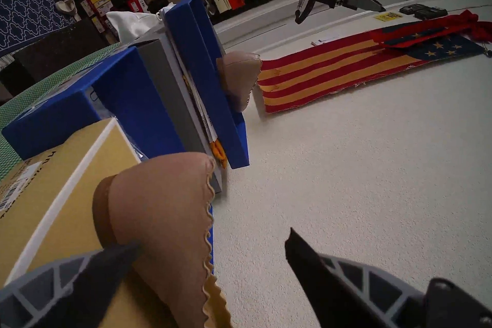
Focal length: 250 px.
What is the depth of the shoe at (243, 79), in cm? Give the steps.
Real span ≈ 5.9 cm
Opposite edges: (222, 85), (258, 76)
Apparent span = √((258 - 222)² + (85 - 76)²) = 37 px
Distance = focal length · real span / apparent span = 250 · 5.9 / 37 = 39.9 cm
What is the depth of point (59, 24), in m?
1.53
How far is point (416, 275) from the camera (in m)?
0.30
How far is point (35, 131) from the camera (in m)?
0.19
